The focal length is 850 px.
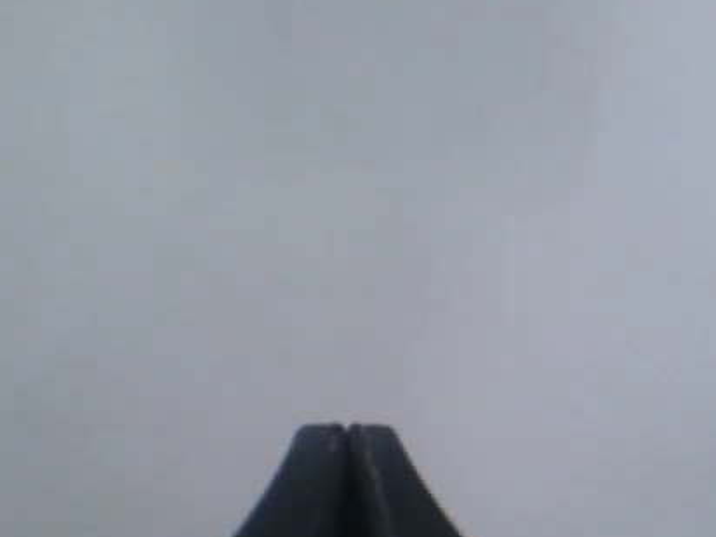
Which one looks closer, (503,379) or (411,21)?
(411,21)

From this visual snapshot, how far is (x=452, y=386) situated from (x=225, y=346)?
14.9 cm

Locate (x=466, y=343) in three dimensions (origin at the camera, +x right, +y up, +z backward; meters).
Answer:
(0.069, -0.047, -0.544)

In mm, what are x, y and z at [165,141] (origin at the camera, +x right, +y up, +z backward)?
(-113, 74, -499)

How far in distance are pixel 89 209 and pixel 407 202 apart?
191 mm

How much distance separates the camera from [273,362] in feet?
1.789

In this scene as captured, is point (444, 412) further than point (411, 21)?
Yes

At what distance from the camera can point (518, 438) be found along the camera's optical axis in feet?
1.867

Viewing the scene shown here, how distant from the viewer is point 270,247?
0.520 m

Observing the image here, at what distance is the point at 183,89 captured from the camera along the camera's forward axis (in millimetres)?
490

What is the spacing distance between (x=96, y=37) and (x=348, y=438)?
1.397 feet

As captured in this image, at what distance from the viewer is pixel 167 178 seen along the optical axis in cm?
50.6

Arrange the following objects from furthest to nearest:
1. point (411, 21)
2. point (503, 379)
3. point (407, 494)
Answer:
point (503, 379) → point (411, 21) → point (407, 494)

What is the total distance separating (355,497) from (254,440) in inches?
18.84

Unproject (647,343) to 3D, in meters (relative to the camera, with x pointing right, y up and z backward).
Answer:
(0.183, -0.047, -0.547)

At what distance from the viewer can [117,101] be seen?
492mm

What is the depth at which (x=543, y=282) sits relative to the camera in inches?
20.90

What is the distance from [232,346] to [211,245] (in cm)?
6.8

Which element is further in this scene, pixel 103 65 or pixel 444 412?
pixel 444 412

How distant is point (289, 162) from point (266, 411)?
0.166m

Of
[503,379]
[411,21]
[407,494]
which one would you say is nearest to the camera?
[407,494]

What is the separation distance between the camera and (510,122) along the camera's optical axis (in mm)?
497

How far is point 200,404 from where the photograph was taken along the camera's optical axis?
554mm
